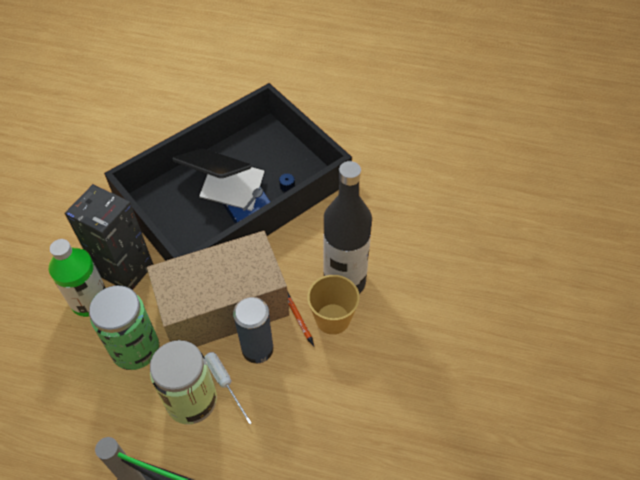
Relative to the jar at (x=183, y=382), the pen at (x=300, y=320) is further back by 20.0 centimeters.
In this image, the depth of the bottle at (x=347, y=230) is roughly 102.8 centimeters.
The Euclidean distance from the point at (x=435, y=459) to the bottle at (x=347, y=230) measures 37.0 centimeters.
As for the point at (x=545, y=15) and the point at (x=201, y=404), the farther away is the point at (x=545, y=15).
